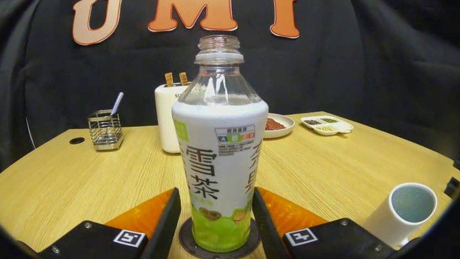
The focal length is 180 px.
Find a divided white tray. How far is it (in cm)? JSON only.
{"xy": [327, 125], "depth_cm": 49.0}
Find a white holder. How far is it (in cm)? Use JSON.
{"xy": [165, 122], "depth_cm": 35.9}
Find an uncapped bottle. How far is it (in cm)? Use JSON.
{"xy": [220, 153], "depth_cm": 9.4}
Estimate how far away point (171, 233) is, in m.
0.100
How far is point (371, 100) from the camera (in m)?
0.848
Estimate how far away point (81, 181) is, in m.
0.245
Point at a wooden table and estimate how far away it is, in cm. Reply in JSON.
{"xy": [79, 186], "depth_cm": 23.0}
